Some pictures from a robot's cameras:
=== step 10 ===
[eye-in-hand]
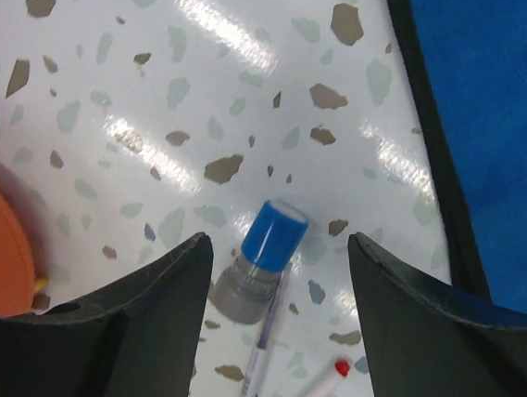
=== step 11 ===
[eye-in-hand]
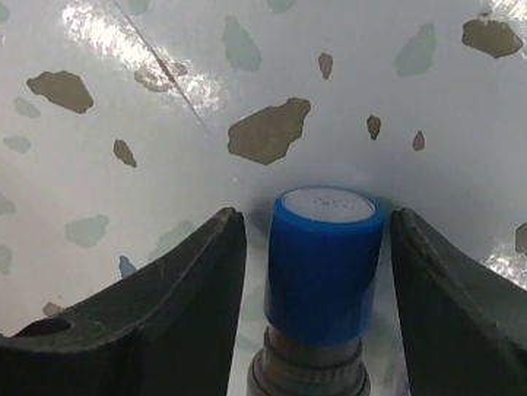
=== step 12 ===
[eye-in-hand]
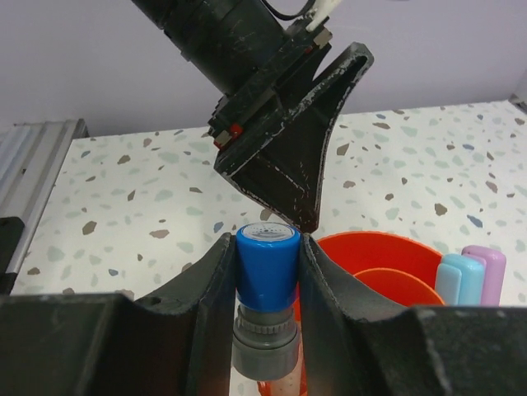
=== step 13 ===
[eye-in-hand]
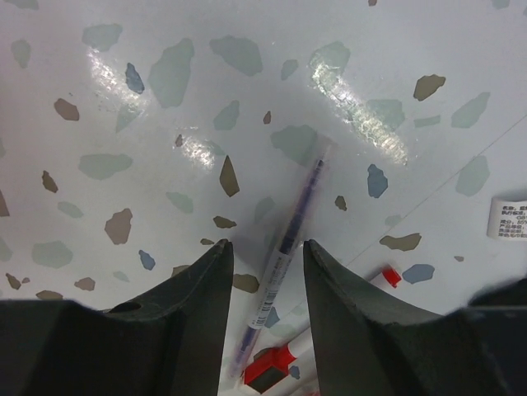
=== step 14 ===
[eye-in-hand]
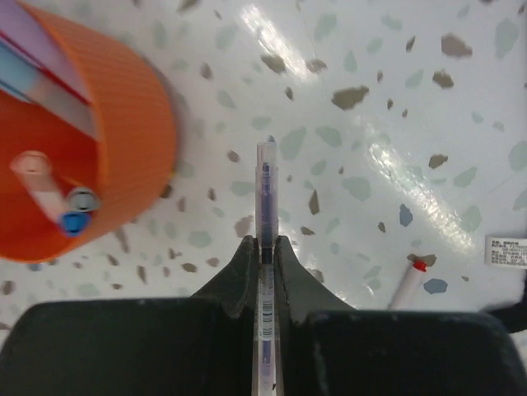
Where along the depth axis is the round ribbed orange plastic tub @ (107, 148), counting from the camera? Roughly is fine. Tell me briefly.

Around 16 centimeters.

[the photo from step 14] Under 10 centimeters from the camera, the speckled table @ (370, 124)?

No.

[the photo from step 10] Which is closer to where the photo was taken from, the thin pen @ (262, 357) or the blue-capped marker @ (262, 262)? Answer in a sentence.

It's the blue-capped marker.

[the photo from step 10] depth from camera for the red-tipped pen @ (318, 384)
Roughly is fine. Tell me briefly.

Estimated at 23 centimeters.

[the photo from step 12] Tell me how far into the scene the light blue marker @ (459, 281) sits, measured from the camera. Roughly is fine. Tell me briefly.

Approximately 17 centimeters.

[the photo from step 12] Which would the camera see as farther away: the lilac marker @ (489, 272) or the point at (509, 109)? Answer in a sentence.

The point at (509, 109) is further.

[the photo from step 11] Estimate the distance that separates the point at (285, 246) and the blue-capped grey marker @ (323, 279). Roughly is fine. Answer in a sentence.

The distance is about 1 centimeter.

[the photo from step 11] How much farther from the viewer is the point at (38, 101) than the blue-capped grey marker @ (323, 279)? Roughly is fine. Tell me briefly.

About 3 centimeters further away.

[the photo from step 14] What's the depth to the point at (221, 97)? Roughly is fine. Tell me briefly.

Somewhere near 24 centimeters.

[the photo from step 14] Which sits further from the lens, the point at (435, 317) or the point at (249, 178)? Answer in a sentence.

The point at (249, 178) sits farther back.

